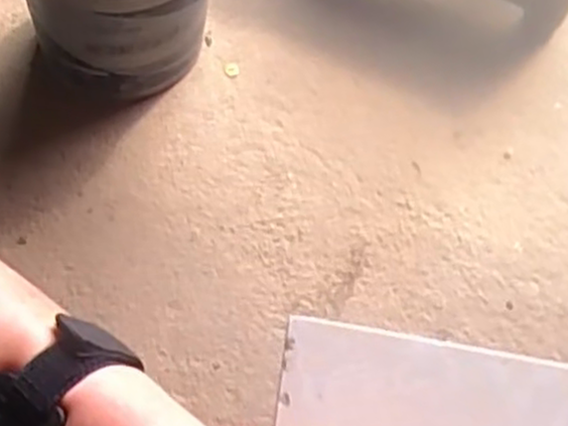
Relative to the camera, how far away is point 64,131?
990 millimetres

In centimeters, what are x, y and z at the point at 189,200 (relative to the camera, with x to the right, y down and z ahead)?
(-12.0, -1.6, 96.4)

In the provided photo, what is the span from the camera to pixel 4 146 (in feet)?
3.21

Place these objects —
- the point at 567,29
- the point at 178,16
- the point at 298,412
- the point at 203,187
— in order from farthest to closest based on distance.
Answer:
the point at 567,29, the point at 203,187, the point at 178,16, the point at 298,412

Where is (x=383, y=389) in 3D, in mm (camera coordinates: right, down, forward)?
(39, 70, 323)

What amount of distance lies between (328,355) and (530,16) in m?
0.94

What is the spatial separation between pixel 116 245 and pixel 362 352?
0.65 metres

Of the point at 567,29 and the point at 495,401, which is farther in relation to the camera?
the point at 567,29

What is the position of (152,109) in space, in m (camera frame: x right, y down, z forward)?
(-0.176, -0.138, 1.011)

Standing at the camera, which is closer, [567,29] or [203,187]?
[203,187]

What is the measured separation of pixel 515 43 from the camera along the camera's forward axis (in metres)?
1.15

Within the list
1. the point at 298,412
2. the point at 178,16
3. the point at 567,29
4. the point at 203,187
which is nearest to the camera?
the point at 298,412

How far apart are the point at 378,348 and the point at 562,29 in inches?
37.17

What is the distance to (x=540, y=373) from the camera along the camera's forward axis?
336mm

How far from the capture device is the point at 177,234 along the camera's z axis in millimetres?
946

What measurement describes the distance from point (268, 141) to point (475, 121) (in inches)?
11.06

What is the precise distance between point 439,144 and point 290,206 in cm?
22.4

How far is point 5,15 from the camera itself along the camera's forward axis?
1.04 meters

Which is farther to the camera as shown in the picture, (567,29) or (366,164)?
(567,29)

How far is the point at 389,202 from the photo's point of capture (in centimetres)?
100.5

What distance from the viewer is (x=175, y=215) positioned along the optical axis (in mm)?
954

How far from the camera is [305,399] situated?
0.32 metres
